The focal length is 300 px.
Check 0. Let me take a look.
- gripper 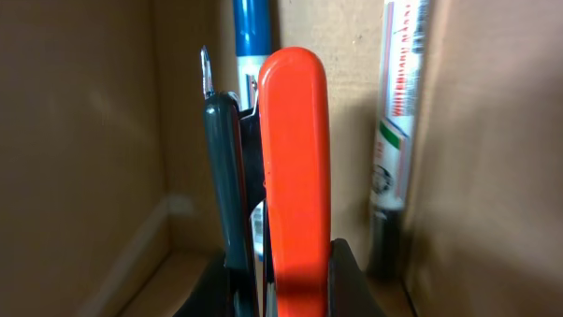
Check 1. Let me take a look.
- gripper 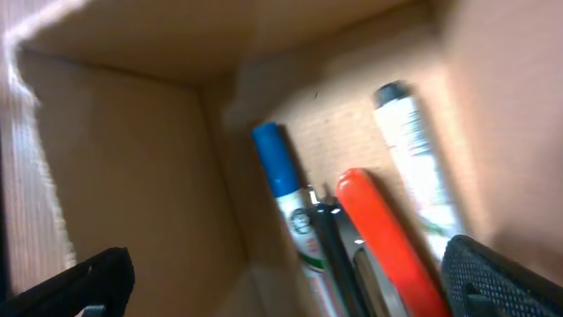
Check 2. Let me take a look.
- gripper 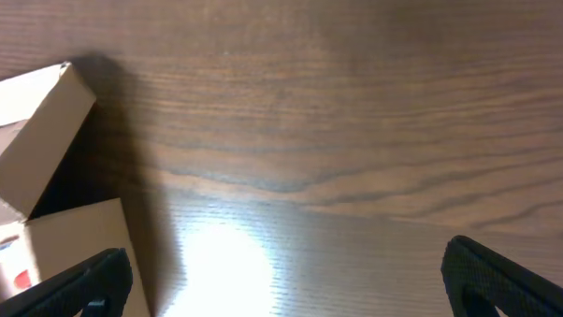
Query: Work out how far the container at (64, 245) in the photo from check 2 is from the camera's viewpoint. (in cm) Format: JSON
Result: {"value_cm": 22.1}
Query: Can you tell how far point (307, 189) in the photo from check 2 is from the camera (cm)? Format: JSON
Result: {"value_cm": 27.1}
